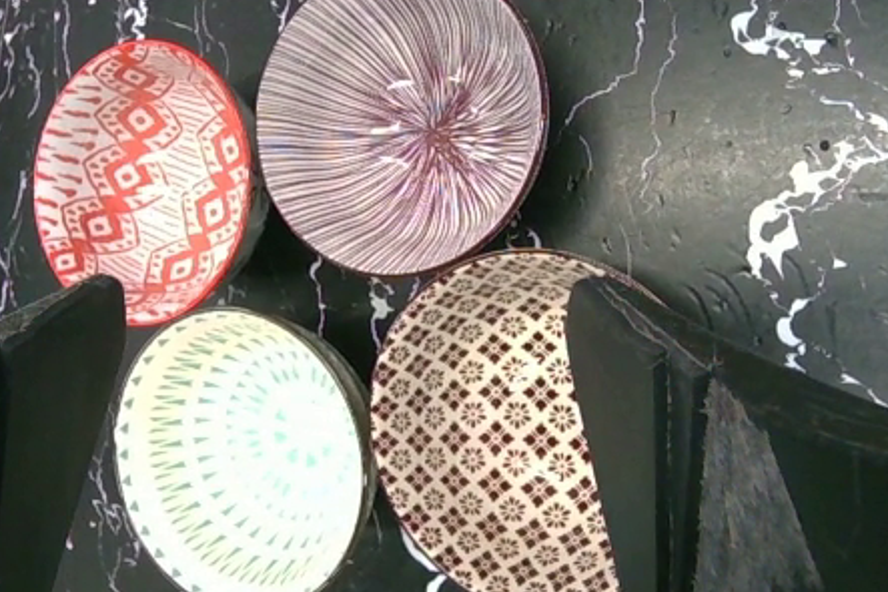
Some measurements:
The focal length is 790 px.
The white lattice bowl at [241, 424] sits on which side of the fingers, left or right?
left
Is the gap between the fingertips and the brown-lattice ceramic bowl at [474, 410] smaller than 10 centimeters? (yes/no)
No
what sideways move puts the gripper in line with the purple-striped ceramic bowl at [401, 95]? In cm, please.
right by 1.6
Is the red-patterned round ceramic bowl at [149, 193] right of the gripper or left of it?
left
Moving forward 10 centimeters along where it's aimed, does the hand stay short of the white lattice bowl at [241, 424]? (yes/no)
No
